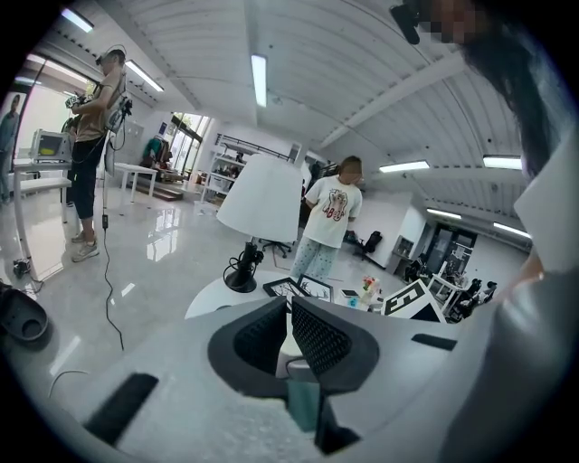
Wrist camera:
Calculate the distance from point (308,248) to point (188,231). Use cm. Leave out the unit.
191.9
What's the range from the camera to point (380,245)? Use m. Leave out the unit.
4.290
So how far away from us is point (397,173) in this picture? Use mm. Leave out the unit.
2810
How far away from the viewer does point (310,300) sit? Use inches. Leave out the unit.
3.9
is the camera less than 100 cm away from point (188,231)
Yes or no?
no
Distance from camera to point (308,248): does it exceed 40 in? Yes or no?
yes
